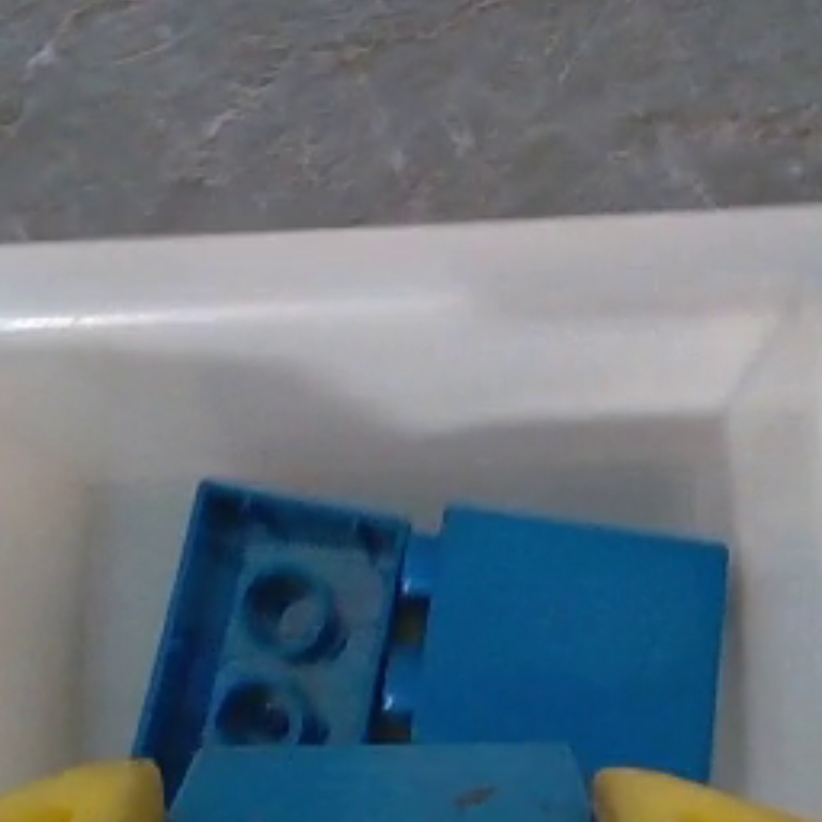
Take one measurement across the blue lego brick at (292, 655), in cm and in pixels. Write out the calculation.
Actual span ≈ 3.2 cm
Endpoints: (164, 631), (381, 673)
Span in pixels = √((381 - 164)² + (673 - 631)²) = 221 px
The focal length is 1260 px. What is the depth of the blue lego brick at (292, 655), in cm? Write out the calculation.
Distance = focal length · actual span / span in pixels = 1260 · 3.2 / 221 = 18.2 cm
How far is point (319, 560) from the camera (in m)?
0.18
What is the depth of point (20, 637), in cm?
17.4
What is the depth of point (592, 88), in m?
0.23
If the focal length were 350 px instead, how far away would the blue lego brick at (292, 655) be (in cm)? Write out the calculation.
Distance = focal length · actual span / span in pixels = 350 · 3.2 / 221 = 5.1 cm
